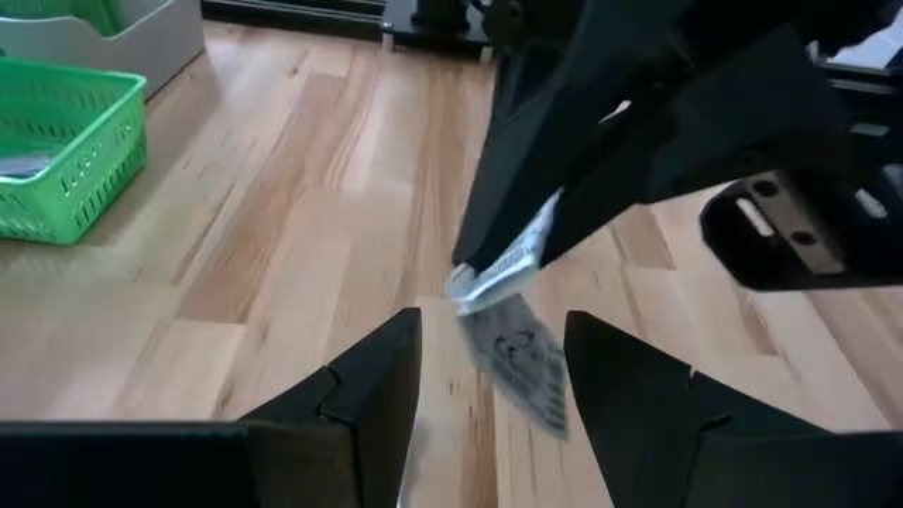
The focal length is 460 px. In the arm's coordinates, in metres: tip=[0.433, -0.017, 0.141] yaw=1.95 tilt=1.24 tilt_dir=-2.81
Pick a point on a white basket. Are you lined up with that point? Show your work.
White basket: at (158, 44)
Going straight down, the gripper lands at: (496, 337)
Offset right in the image ≈ -0.247 m
Offset up in the image ≈ 0.323 m
Image right, in the arm's axes = (cos(yaw), sin(yaw)) = (cos(1.95), sin(1.95)) = (-0.370, 0.929)
Image up, in the arm's axes = (-sin(yaw), cos(yaw)) = (-0.929, -0.370)
Move = offset right * image right + offset up * image up = -0.247 * (-0.370, 0.929) + 0.323 * (-0.929, -0.370) = (-0.209, -0.349) m
Goal = tip + move = (0.433, -0.017) + (-0.209, -0.349) = (0.224, -0.366) m
Length of the move = sqrt((-0.209)^2 + (-0.349)^2) = 0.407 m
Lined up (within 0.02 m)? 0.407 >= 0.02, so no
